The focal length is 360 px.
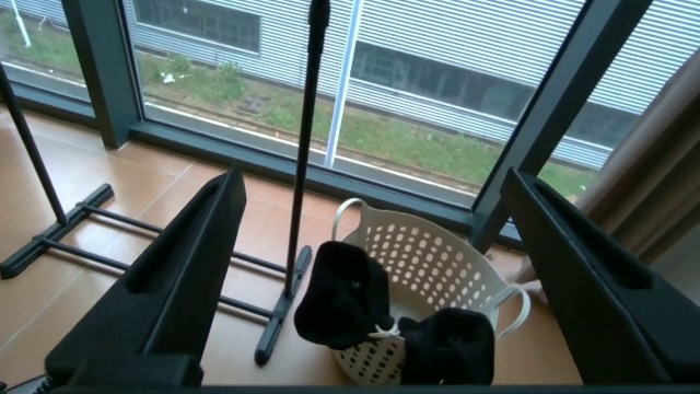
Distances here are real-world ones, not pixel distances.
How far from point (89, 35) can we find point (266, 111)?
23.97 inches

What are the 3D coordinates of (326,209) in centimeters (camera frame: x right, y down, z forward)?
(-9.2, 5.6, 152.3)

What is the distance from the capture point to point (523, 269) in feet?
3.969

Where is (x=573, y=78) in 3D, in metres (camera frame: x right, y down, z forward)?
(0.633, -0.332, 0.993)

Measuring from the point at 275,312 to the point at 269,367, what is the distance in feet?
0.506

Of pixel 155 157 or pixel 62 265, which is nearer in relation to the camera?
pixel 62 265

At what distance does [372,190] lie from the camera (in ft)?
4.774

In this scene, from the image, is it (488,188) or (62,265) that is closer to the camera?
(62,265)

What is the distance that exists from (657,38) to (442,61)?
596 mm

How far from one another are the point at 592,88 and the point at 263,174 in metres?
1.186

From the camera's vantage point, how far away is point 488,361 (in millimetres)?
709

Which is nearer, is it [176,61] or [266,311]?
[266,311]

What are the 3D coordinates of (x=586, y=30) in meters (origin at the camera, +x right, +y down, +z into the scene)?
(0.666, -0.463, 0.985)

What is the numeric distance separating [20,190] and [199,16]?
0.890 m

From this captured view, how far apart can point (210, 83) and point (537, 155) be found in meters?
1.185

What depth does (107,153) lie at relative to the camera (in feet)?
4.951

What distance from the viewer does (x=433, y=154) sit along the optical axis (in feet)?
4.411

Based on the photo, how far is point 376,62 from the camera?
1215 millimetres

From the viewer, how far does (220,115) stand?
1.413m

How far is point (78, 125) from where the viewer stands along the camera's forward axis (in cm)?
158.3

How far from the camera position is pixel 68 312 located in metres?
0.945
